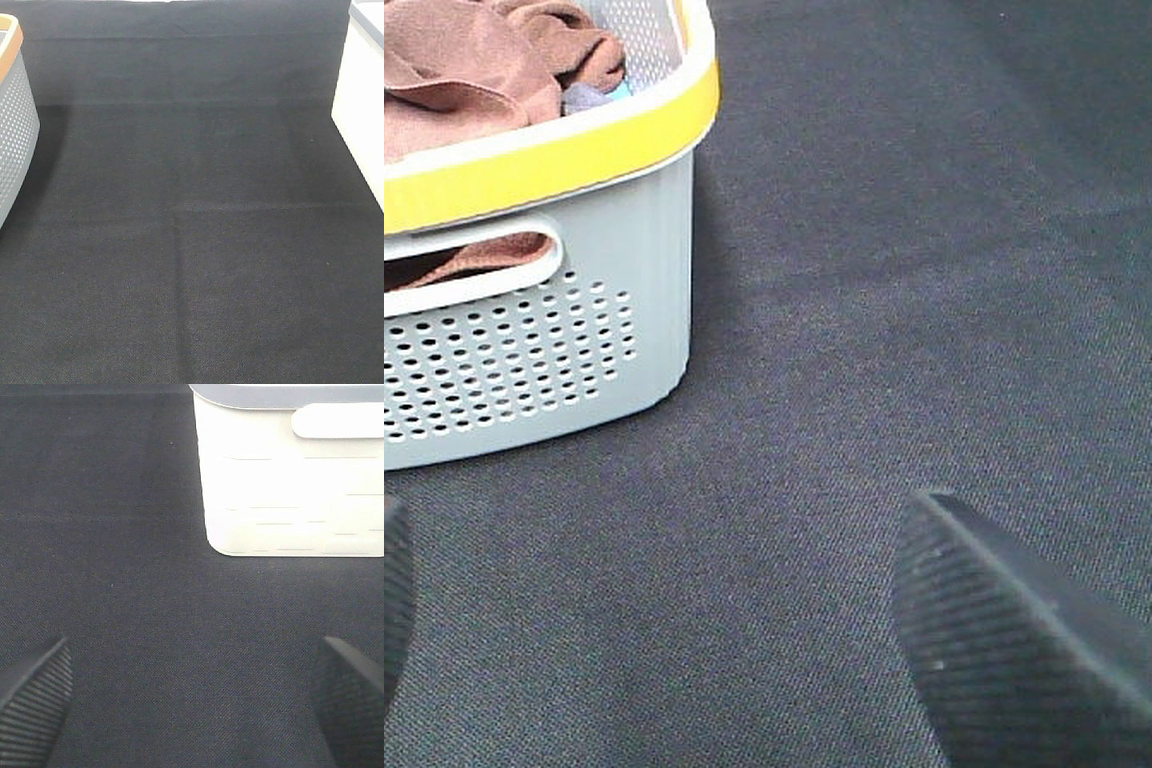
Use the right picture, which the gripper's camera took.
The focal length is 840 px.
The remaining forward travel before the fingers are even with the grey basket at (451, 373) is 9.3 inches.
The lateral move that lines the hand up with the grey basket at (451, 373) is 3.3 inches to the left.
